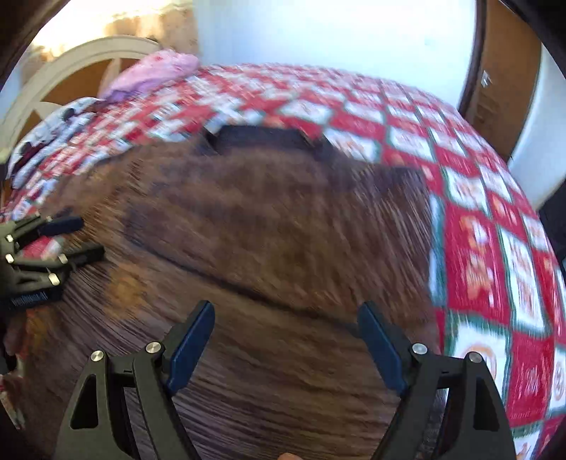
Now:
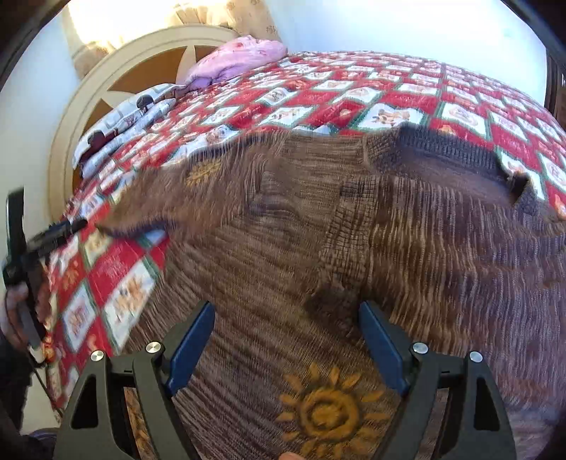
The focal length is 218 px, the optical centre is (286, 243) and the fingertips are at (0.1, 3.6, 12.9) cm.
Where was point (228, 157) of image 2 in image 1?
[127, 166]
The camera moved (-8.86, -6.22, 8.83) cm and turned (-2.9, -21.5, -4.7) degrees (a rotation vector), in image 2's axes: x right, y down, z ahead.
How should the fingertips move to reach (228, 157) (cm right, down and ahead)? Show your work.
Same point in image 1: (127, 166)
Lens distortion: too large to triangulate
Depth by eye: about 24.1 cm
Right of the camera: about -6.9 cm
Down from the camera: about -10.4 cm
From the fingertips = (right, down, depth) - fingertips = (-6.9, -10.4, 24.1) - (0.1, 3.6, 12.9) = (-7.0, -14.0, 11.2) cm
Between the fingers? no
